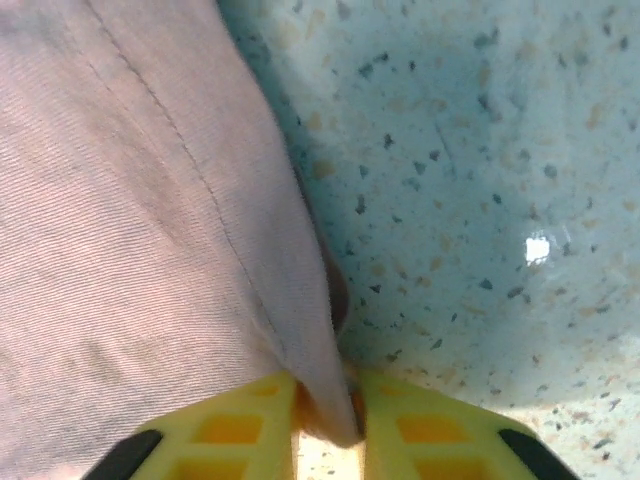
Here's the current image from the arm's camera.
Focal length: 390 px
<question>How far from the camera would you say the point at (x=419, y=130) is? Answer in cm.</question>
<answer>7 cm or so.</answer>
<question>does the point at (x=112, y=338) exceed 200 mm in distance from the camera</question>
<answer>No</answer>
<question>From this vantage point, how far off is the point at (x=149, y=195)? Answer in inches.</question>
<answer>3 in from the camera.</answer>
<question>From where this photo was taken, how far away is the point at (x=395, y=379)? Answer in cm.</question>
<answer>Estimated at 8 cm.</answer>
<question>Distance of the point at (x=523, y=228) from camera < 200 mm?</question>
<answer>Yes</answer>
